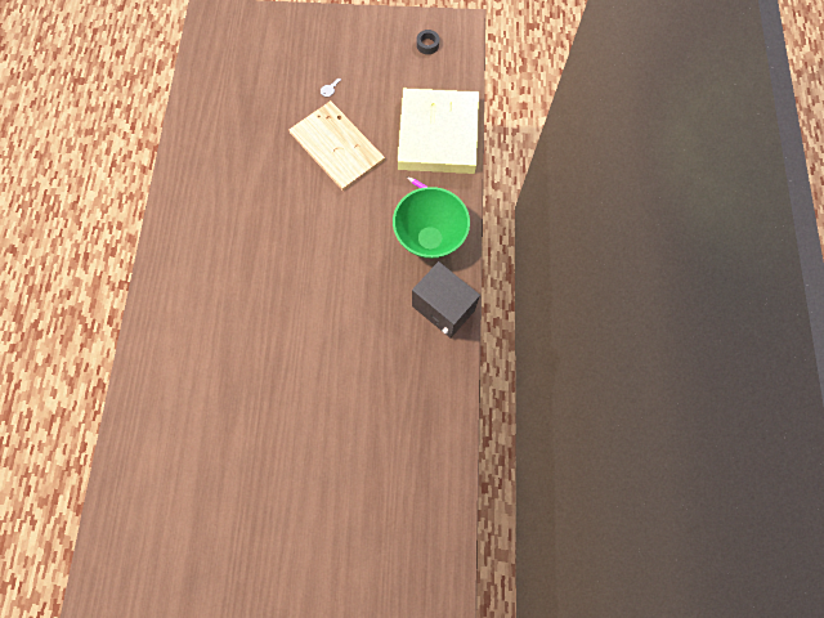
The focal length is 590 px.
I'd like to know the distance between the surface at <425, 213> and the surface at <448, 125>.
194 millimetres.

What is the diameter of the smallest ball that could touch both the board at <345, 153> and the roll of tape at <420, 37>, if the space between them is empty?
224 millimetres.

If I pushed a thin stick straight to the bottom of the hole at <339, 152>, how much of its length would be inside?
5 millimetres.

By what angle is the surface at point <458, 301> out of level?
0 deg.

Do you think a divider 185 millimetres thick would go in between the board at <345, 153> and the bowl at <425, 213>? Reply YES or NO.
NO.

